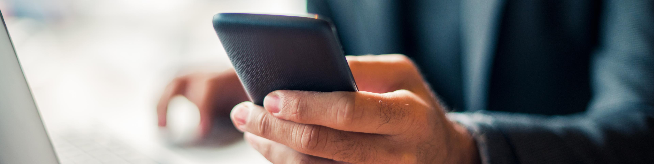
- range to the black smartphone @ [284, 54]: 0.21 m
